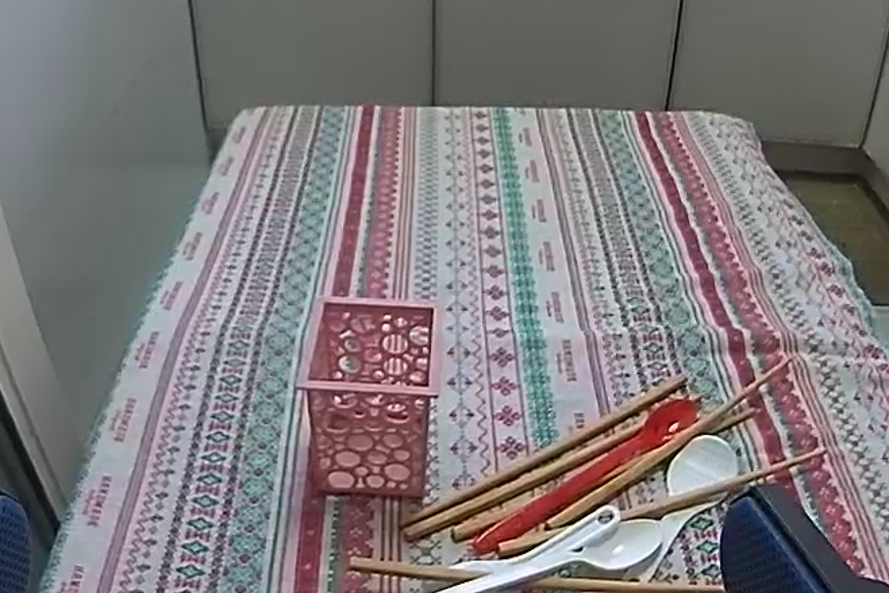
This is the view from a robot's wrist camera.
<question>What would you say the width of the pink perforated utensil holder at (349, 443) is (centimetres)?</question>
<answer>6.9 cm wide.</answer>
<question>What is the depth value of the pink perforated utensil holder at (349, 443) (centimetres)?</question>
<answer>About 47.9 cm from the camera.</answer>
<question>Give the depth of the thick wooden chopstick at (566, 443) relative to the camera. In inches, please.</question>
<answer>It's roughly 21.1 in from the lens.</answer>
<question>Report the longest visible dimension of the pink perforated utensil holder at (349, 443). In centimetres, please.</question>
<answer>around 12.2 cm</answer>
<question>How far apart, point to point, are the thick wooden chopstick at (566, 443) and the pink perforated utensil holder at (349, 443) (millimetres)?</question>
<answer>roughly 154 mm</answer>
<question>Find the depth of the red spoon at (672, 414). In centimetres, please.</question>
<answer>Around 54.7 cm.</answer>
